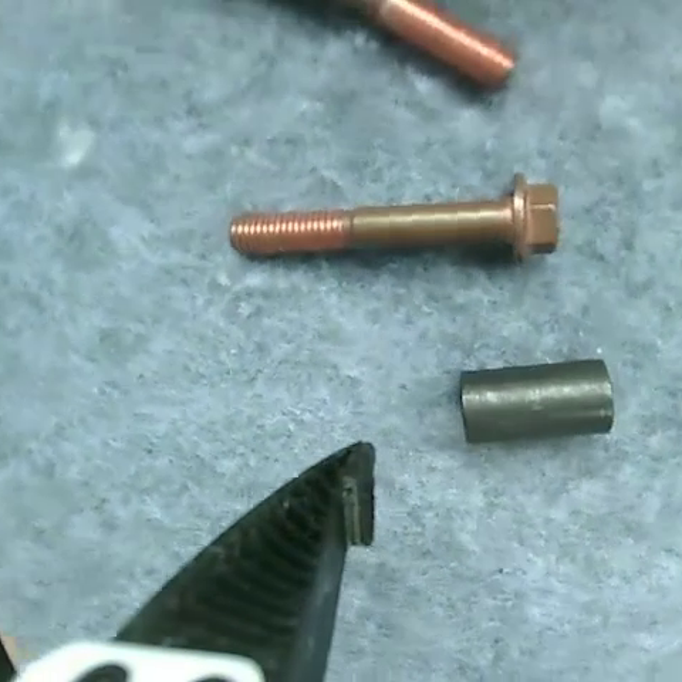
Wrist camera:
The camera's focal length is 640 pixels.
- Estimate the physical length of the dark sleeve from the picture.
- Roughly 0.034 m
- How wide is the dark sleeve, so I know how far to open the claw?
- Roughly 0.017 m
